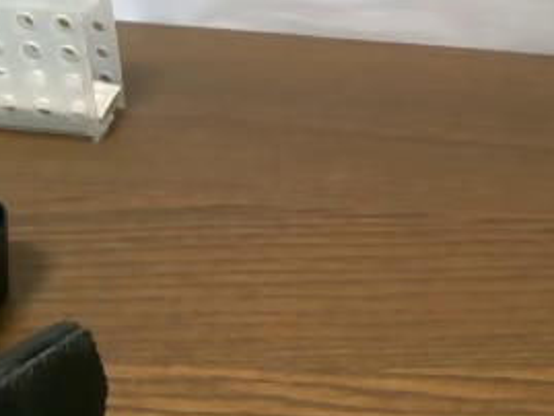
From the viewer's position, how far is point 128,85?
536 millimetres

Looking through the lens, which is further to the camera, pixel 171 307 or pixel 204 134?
pixel 204 134

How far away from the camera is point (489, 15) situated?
0.586 metres

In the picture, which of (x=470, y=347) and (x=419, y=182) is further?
(x=419, y=182)

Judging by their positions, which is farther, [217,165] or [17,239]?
[217,165]

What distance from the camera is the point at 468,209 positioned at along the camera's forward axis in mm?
411

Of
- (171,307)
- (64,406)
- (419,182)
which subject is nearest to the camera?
(64,406)

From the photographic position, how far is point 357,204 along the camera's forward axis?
417 millimetres

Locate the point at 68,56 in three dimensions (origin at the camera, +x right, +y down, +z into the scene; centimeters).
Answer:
(-12.6, -9.6, 45.3)

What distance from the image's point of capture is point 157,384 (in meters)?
0.314

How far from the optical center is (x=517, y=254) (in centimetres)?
37.5

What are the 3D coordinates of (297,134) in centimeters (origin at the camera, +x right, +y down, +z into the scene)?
(1.6, -5.2, 48.4)

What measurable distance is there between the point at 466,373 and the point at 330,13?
1.279 feet

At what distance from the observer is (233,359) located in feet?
1.062

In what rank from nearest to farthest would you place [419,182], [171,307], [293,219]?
[171,307] → [293,219] → [419,182]

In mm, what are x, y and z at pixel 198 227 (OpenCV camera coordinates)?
(-41, 10, 401)

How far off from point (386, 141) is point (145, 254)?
18.7cm

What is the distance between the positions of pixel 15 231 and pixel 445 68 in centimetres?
35.6

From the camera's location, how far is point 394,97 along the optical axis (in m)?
0.528

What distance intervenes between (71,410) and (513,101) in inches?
19.27

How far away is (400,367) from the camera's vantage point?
0.316 m

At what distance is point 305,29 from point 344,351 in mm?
371

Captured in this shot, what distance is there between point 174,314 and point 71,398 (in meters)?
0.247
